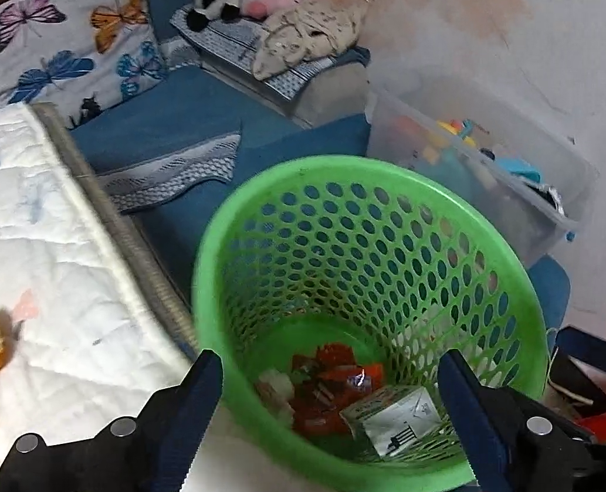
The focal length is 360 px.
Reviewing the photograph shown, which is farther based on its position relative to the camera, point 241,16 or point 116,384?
point 241,16

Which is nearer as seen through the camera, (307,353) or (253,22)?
(307,353)

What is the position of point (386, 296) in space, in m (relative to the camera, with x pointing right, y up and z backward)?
(0.098, -0.059, -0.413)

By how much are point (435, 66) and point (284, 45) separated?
36.6 cm

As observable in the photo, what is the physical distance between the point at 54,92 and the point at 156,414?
3.439 feet

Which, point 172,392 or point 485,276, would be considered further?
point 485,276

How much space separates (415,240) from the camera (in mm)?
353

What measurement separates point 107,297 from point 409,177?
0.879 ft

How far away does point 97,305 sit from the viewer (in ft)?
0.65

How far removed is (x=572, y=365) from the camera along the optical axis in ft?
2.56

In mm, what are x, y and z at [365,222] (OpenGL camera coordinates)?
(63, 24, -358)

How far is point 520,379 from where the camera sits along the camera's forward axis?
8.81 inches

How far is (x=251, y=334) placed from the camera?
40.5cm

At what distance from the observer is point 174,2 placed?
98.1 centimetres

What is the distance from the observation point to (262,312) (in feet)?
1.32

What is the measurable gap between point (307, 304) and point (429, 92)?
0.60m

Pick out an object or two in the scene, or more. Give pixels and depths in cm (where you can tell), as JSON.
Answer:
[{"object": "green mesh basket", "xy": [329, 180]}, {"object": "white mattress", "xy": [6, 227]}, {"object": "white carton", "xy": [390, 420], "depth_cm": 27.4}]

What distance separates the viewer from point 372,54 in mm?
885
